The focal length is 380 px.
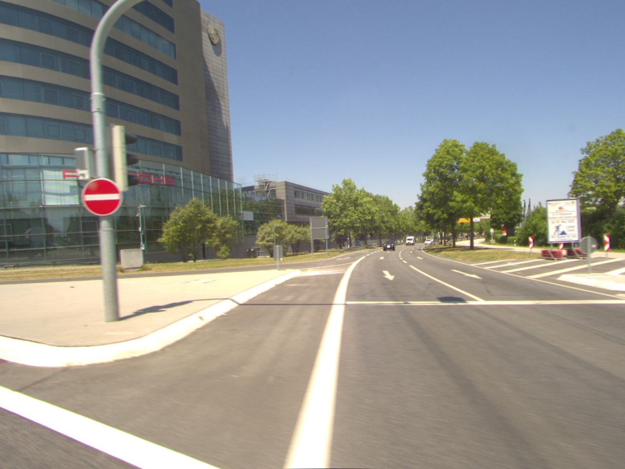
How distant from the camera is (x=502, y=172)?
147 ft

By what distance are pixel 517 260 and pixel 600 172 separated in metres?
22.5

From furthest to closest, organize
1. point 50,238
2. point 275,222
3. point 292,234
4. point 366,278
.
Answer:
1. point 292,234
2. point 275,222
3. point 50,238
4. point 366,278

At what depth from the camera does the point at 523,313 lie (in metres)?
7.77

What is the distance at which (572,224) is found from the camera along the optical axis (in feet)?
78.4

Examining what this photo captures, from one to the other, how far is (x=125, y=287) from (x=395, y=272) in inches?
487

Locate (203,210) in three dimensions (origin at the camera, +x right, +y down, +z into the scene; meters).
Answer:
(-9.99, -2.14, 35.81)

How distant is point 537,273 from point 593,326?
11.1m

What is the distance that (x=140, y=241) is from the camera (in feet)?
124

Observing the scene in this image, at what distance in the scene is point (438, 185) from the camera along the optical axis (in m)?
45.4

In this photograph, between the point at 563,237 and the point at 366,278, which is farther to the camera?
the point at 563,237

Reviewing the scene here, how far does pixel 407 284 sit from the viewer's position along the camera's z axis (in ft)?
45.0

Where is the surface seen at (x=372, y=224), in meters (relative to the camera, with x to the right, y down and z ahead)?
(12.38, -1.87, 77.94)

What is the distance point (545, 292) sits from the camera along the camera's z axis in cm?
1080

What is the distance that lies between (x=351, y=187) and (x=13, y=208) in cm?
5529

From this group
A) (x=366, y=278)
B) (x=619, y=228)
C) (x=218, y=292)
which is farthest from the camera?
(x=619, y=228)

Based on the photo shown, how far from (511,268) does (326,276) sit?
10.0 m

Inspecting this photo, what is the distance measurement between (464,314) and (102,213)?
705 centimetres

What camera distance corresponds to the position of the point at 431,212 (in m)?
58.8

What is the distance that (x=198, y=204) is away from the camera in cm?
3526

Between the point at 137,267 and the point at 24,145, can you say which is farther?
the point at 24,145

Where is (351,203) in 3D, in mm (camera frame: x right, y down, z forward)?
(8042, -6126, 77737)

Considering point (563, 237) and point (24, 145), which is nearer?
point (563, 237)
